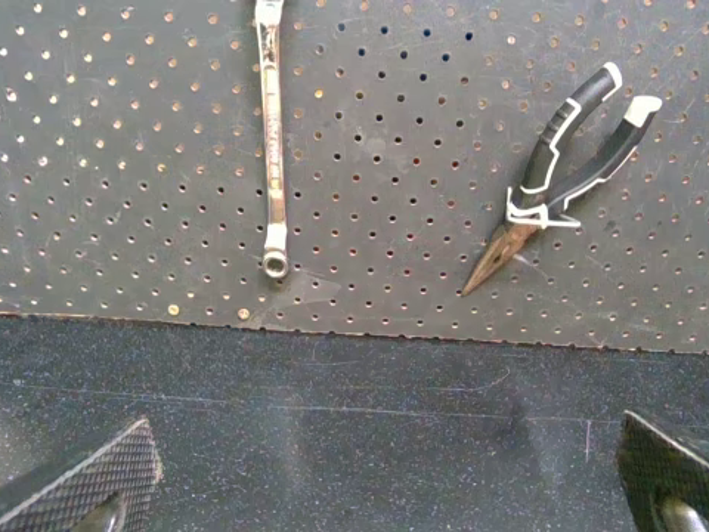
<question>What distance is the pegboard at x=89, y=176 from the camera at? Tell me briefly.</question>
<answer>About 318 mm from the camera.</answer>
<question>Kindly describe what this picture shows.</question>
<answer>The picture shows a wrench and a pair of needle-nose pliers on a grey perforated board above a dark speckled surface, with two textured gripper fingers at the lower corners.</answer>
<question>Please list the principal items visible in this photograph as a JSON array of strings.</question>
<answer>["wrench", "needle-nose pliers", "perforated board", "dark speckled surface", "gripper fingers"]</answer>
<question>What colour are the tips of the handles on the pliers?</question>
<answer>The tips of the pliers' handles are white.</answer>
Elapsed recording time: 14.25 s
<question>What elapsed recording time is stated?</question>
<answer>The stated elapsed recording time is 14.25 s.</answer>
